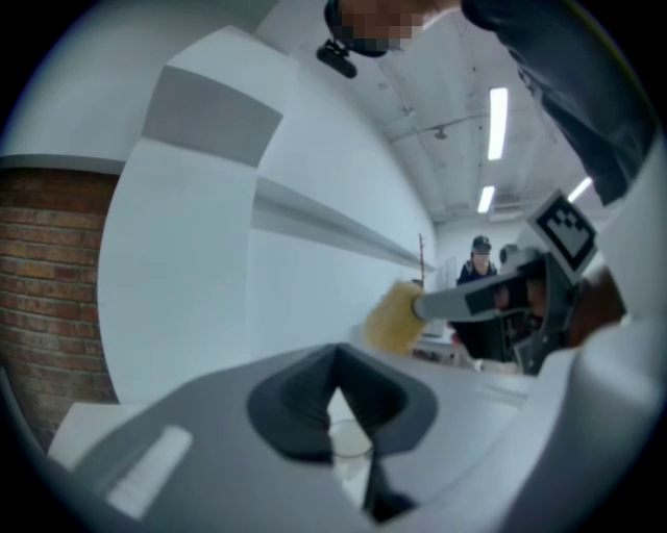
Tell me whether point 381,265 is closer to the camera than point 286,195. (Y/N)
N
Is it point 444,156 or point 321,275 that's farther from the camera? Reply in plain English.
It would be point 444,156.
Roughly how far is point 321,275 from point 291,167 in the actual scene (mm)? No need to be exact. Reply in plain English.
It's about 581 millimeters.
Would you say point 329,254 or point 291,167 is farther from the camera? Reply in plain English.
Probably point 329,254.
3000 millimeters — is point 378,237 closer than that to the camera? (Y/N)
Y
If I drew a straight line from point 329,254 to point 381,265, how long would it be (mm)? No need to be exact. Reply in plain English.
Somewhere around 771 millimeters.
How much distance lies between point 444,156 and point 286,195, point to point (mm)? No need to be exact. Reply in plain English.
Looks like 3044 millimeters.
